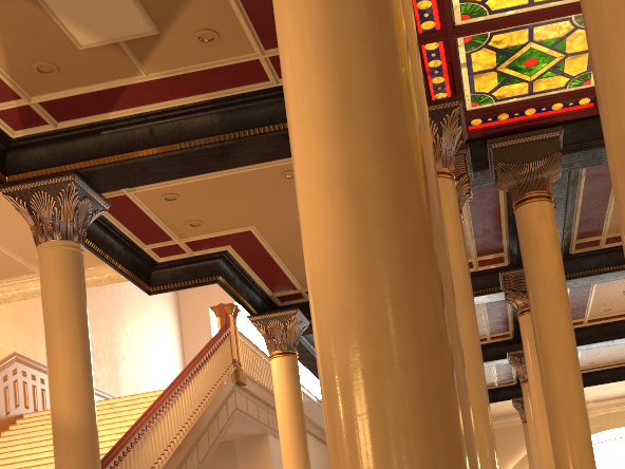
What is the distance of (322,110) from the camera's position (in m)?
2.49

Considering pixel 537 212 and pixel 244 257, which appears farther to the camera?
pixel 244 257

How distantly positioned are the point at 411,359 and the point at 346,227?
0.37 metres

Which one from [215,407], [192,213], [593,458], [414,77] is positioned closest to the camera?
[414,77]

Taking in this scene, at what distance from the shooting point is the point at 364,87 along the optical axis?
2.49 meters

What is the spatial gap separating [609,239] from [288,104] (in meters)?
9.91

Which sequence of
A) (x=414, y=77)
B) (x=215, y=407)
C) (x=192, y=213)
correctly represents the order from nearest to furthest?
(x=414, y=77), (x=192, y=213), (x=215, y=407)

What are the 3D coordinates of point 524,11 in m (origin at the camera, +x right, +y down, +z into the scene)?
(1.55, -1.62, 7.20)

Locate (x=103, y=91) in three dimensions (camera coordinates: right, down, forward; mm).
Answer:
(-1571, -1025, 7741)

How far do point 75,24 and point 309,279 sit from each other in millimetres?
5041

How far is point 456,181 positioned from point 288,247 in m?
3.07

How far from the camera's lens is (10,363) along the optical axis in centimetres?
1708

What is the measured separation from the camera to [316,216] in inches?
95.2

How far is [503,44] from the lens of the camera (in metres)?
7.57

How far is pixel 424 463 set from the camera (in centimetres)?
211

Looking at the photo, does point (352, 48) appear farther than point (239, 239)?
No

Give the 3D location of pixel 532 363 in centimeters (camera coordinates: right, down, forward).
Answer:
(270, 153, 1109)

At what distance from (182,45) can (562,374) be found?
12.8 feet

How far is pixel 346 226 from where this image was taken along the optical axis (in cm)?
235

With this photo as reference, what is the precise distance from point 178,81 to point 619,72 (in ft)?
18.5

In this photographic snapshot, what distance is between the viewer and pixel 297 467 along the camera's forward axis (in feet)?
37.0

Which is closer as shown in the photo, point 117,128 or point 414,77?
point 414,77

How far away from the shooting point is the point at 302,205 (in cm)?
249
